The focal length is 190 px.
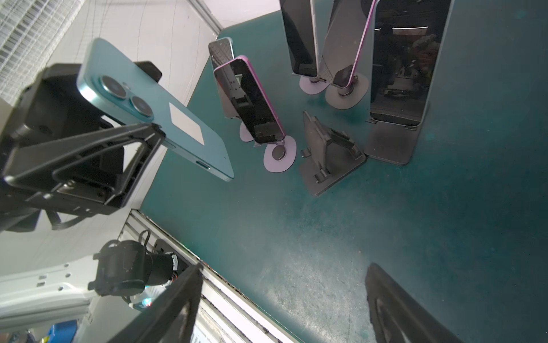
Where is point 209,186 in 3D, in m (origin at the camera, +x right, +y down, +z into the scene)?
(-0.198, 0.053, 0.510)

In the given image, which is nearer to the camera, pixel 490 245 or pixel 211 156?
pixel 211 156

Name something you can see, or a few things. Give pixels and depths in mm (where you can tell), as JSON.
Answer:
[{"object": "green worktop", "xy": [445, 237], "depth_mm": 251}, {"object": "teal phone", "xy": [166, 98], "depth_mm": 180}, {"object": "empty black phone stand", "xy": [326, 154]}]

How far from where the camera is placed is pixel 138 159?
14.3 centimetres

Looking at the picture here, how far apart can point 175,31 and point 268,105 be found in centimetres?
63.5

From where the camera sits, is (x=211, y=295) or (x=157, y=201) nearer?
(x=211, y=295)

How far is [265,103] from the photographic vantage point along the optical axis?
1.023ft

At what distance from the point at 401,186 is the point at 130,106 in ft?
1.099

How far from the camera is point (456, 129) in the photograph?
28.5cm

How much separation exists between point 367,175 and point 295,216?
145 millimetres

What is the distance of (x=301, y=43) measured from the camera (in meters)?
0.359

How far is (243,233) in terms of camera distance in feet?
1.334

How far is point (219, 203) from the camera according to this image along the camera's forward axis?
470 mm

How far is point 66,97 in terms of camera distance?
16.4 cm

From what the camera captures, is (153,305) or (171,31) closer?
(153,305)

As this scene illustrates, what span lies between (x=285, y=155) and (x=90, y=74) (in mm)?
329

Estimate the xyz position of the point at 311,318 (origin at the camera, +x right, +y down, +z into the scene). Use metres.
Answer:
(0.042, 0.221, 0.295)

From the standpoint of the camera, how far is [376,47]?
0.773 feet
